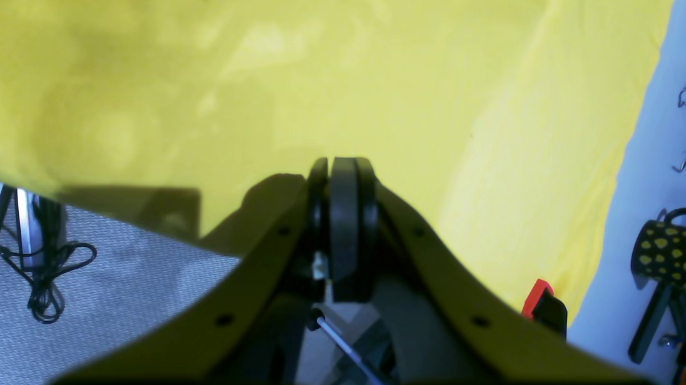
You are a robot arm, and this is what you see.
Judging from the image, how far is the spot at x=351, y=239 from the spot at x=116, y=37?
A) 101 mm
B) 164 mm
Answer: A
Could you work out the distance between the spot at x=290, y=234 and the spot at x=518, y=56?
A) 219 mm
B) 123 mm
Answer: A
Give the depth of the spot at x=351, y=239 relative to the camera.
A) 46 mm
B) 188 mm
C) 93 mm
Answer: C
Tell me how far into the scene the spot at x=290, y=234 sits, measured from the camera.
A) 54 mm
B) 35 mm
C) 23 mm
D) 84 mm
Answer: D
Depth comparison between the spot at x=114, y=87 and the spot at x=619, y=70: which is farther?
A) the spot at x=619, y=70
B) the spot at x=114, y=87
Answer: A
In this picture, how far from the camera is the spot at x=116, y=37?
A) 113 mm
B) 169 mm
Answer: A
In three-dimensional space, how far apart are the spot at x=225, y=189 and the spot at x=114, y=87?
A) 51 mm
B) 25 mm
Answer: A
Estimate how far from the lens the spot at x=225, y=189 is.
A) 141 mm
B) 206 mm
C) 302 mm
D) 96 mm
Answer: A
